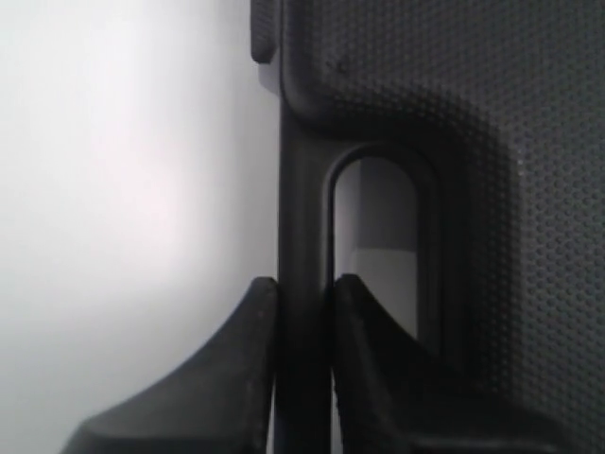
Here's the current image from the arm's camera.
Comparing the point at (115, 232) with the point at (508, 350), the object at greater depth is the point at (115, 232).
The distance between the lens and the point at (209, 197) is 152 mm.
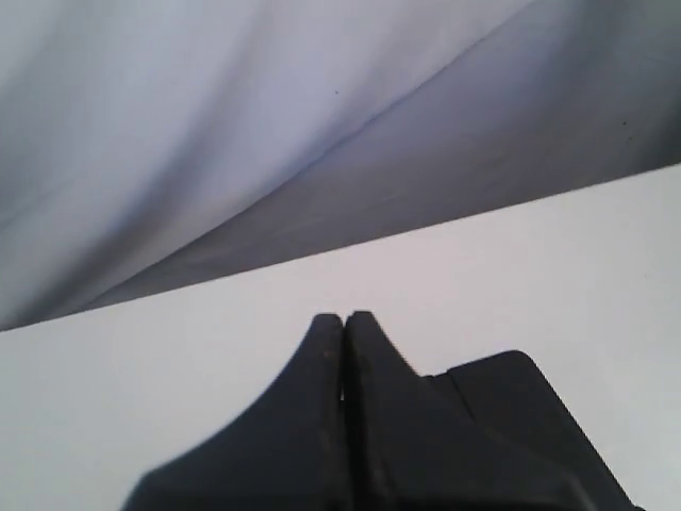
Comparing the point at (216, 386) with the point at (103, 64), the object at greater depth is the point at (103, 64).
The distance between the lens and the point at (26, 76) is 675 mm.
